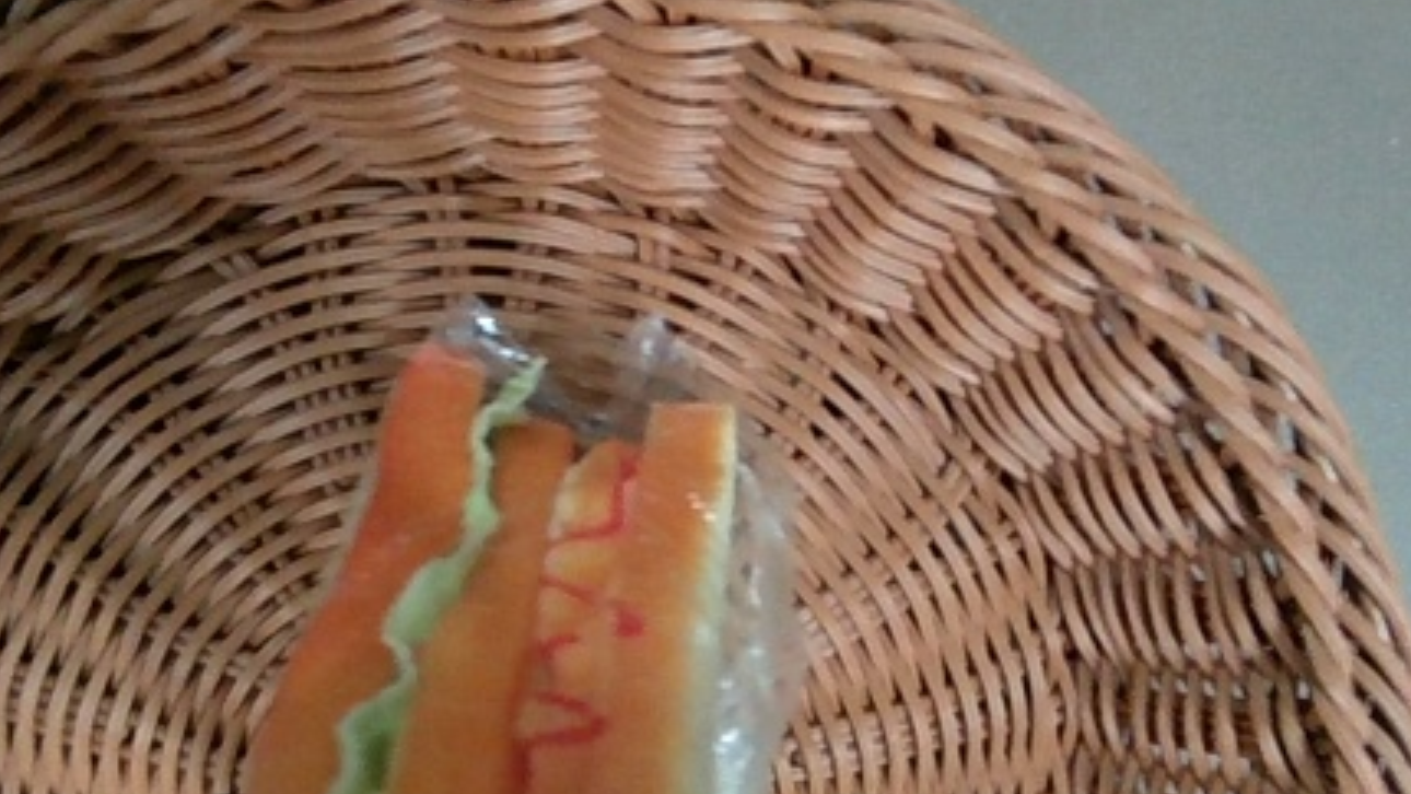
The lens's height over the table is 22.5cm.
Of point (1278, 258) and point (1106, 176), point (1278, 258) is lower.
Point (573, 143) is 2.2cm above the table.
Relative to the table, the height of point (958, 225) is 4.0cm.
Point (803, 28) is 5.3cm above the table.
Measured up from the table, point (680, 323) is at 1.5cm.
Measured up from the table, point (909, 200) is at 3.8cm.
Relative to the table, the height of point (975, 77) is 5.2cm.
